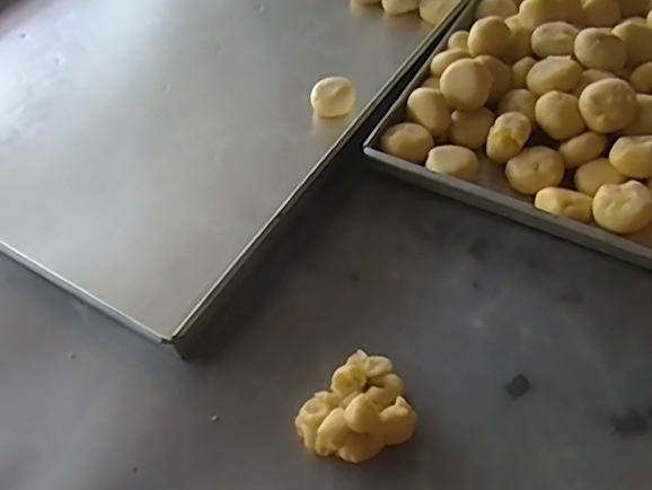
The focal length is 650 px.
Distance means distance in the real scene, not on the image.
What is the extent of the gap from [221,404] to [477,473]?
167 mm

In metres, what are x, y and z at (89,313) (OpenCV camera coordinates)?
(-0.176, 0.051, 0.480)

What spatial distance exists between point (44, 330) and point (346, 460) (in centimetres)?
24.5

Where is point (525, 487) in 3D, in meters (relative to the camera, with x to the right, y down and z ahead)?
(0.118, 0.143, 0.382)

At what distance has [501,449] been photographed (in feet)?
1.299

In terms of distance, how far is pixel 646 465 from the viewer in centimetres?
38.4

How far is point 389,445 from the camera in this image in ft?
1.293

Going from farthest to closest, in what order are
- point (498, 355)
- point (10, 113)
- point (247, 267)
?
1. point (10, 113)
2. point (247, 267)
3. point (498, 355)

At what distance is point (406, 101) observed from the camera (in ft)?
1.828

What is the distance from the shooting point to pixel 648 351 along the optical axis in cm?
42.9

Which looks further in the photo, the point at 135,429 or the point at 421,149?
the point at 421,149

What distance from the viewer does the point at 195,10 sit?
695 mm

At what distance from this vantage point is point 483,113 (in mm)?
549

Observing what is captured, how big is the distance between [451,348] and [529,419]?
6.7 cm

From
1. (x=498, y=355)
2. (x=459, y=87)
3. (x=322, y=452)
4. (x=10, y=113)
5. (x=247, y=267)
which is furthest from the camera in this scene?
(x=10, y=113)

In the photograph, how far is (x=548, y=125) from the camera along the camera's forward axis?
513 mm

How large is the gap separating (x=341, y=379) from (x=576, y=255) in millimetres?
198

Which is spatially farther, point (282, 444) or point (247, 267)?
point (247, 267)

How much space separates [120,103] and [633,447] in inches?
20.45

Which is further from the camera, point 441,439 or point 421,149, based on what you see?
point 421,149

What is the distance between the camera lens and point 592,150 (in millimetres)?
503

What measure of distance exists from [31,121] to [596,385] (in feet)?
1.764

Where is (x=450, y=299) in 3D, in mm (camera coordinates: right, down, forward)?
(90, 39, 464)
